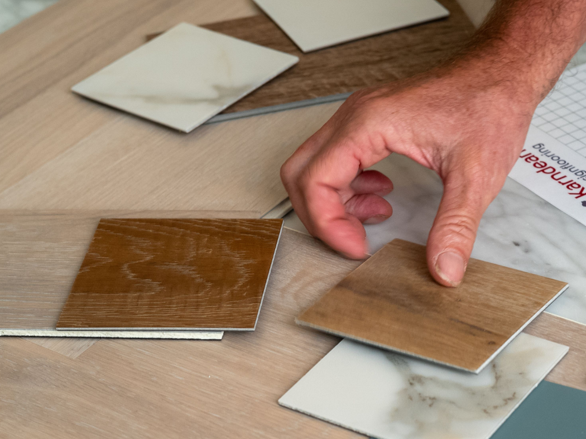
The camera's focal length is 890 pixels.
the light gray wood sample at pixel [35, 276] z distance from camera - 0.43 metres
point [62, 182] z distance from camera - 0.50 metres
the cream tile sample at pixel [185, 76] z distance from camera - 0.57 metres
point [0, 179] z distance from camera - 0.51 metres
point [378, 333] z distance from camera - 0.39 metres
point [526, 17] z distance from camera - 0.50 metres
